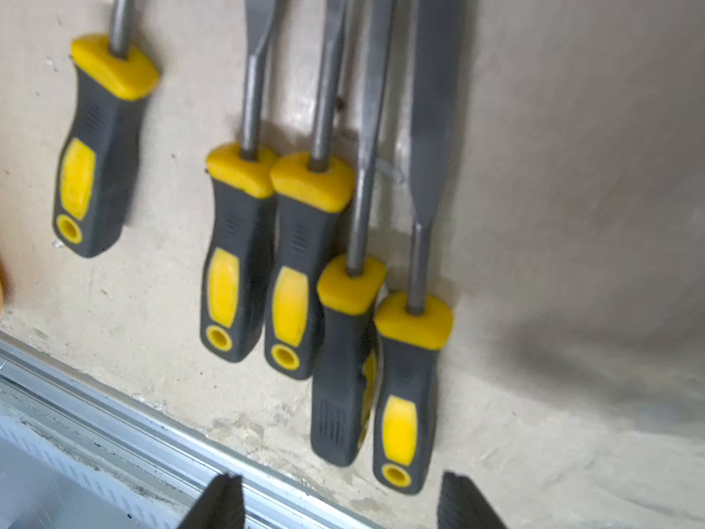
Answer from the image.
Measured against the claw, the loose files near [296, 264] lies left.
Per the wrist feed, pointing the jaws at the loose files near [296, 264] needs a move up.
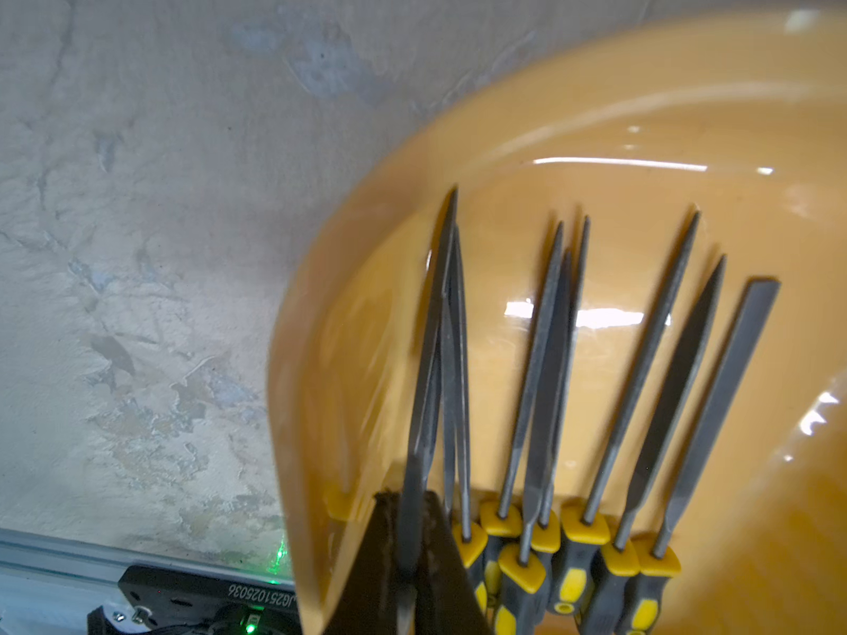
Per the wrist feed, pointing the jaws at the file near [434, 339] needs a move up.
